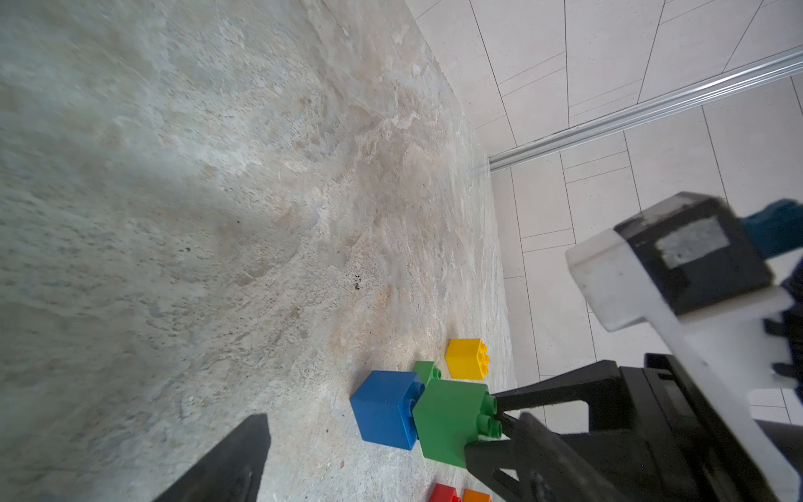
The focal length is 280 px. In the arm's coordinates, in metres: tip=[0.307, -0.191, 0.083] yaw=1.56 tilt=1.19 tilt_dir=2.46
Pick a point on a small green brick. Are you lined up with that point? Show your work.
Small green brick: at (456, 408)
Spot straight below the gripper: (263, 409)
Gap right in the picture ≈ 0.083 m
Gap up in the picture ≈ -0.004 m
Picture right, in the arm's axes = (cos(yaw), sin(yaw)) = (cos(1.56), sin(1.56)) = (0.011, 1.000)
Picture up, in the arm's axes = (-sin(yaw), cos(yaw)) = (-1.000, 0.011)
Move = gap right * picture right + gap up * picture up = 0.083 * (0.011, 1.000) + (-0.004) * (-1.000, 0.011) = (0.005, 0.083) m
New position = tip + move = (0.307, -0.191) + (0.005, 0.083) = (0.312, -0.108) m
Distance to move = sqrt(0.005^2 + 0.083^2) = 0.083 m
Lined up (within 0.02 m)? 0.083 >= 0.02, so no
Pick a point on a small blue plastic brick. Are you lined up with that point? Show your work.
Small blue plastic brick: at (386, 396)
Spot straight below the gripper: (263, 409)
Gap right in the picture ≈ 0.068 m
Gap up in the picture ≈ 0.002 m
Picture right, in the arm's axes = (cos(yaw), sin(yaw)) = (cos(1.56), sin(1.56)) = (0.011, 1.000)
Picture up, in the arm's axes = (-sin(yaw), cos(yaw)) = (-1.000, 0.011)
Move = gap right * picture right + gap up * picture up = 0.068 * (0.011, 1.000) + 0.002 * (-1.000, 0.011) = (-0.001, 0.068) m
New position = tip + move = (0.307, -0.191) + (-0.001, 0.068) = (0.306, -0.123) m
Distance to move = sqrt((-0.001)^2 + 0.068^2) = 0.068 m
Lined up (within 0.02 m)? 0.068 >= 0.02, so no
